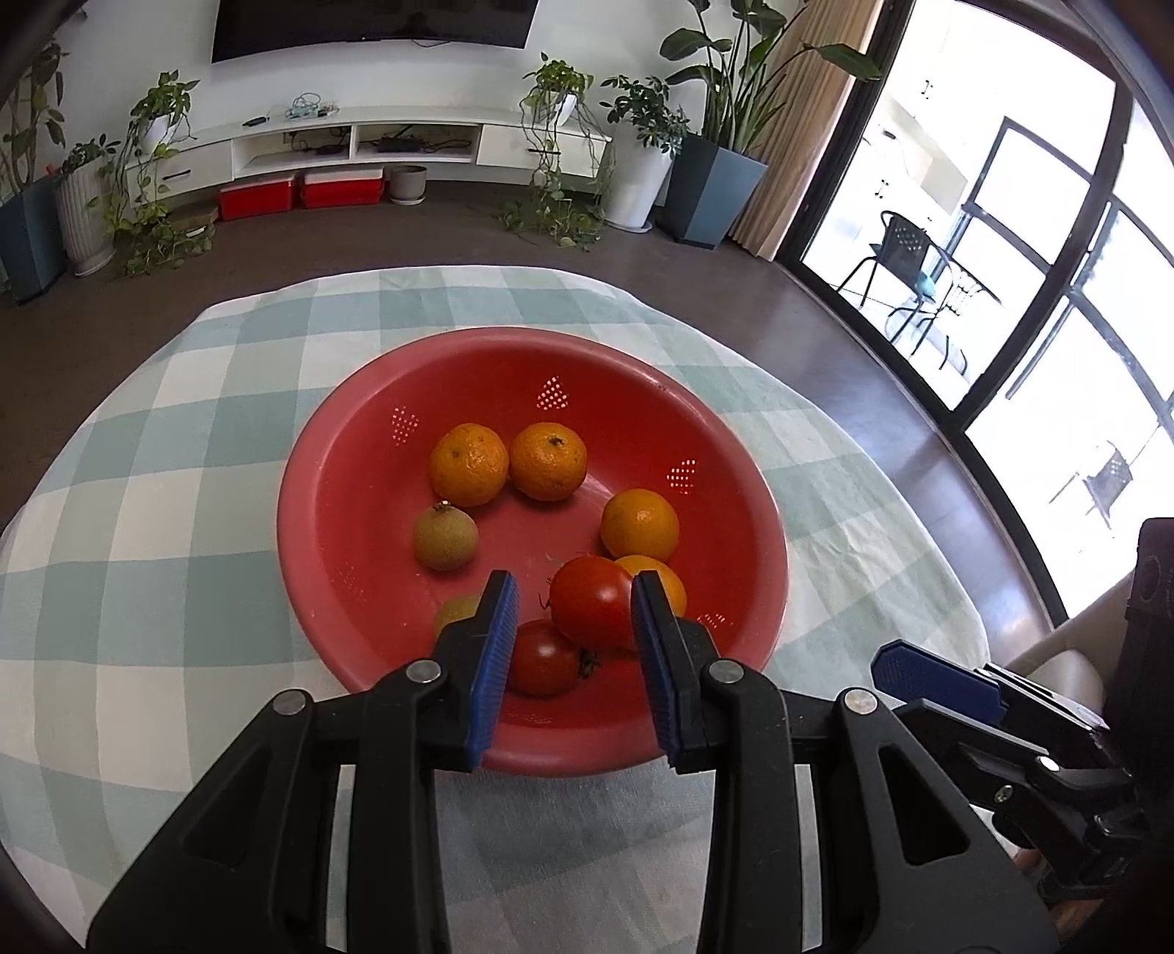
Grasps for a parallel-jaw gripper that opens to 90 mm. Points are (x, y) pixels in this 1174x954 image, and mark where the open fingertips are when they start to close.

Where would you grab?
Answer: [[391, 540], [499, 565]]

